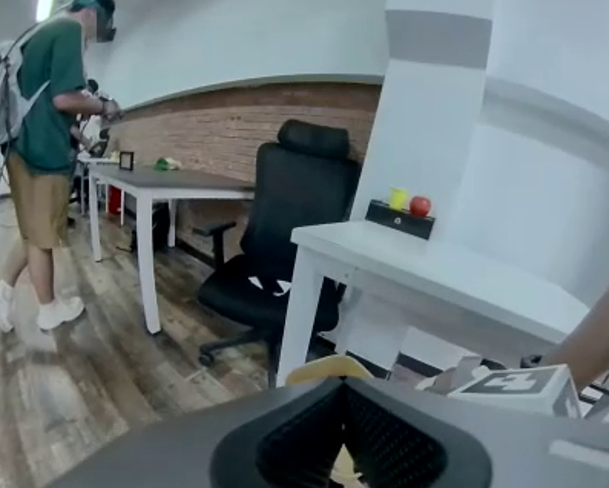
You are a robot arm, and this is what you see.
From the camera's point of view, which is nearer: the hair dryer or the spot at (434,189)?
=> can't see any hair dryer
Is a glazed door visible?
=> no
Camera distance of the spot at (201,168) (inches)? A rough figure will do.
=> 75 inches
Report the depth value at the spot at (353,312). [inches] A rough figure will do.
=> 42 inches
